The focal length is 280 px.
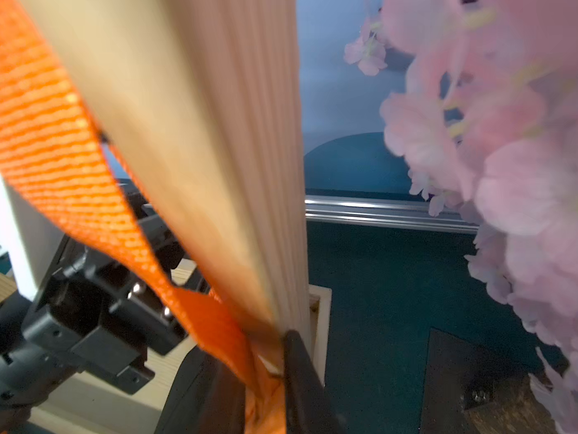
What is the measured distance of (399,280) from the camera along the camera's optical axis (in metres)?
0.484

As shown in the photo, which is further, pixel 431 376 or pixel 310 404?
pixel 431 376

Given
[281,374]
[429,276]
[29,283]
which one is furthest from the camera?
[429,276]

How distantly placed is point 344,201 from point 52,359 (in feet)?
1.395

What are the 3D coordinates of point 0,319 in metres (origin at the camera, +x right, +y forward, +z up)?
(-0.150, 0.132, -0.050)

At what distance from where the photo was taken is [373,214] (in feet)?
1.589

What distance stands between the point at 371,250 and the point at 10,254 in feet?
1.572

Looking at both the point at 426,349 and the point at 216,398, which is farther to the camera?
the point at 426,349

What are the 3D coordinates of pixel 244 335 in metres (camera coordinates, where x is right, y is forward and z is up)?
(-0.014, 0.085, -0.033)

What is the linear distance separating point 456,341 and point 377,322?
0.102 meters

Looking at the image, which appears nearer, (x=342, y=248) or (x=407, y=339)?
(x=407, y=339)

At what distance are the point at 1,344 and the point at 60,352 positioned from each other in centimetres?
3.2

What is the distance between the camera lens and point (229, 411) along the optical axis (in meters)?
0.065

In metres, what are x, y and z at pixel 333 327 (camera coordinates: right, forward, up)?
(0.064, 0.448, -0.155)

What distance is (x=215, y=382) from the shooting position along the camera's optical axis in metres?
0.073

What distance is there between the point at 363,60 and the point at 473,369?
39.5 centimetres

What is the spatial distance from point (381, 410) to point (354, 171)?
12.28 inches

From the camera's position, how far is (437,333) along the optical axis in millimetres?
437

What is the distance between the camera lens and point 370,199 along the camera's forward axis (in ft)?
1.591

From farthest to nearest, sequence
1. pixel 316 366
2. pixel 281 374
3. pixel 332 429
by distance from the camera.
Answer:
pixel 316 366, pixel 281 374, pixel 332 429

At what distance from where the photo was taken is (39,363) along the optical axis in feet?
0.454

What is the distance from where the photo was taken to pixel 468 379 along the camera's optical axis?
0.408 meters

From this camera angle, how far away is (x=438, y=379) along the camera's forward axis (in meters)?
0.408
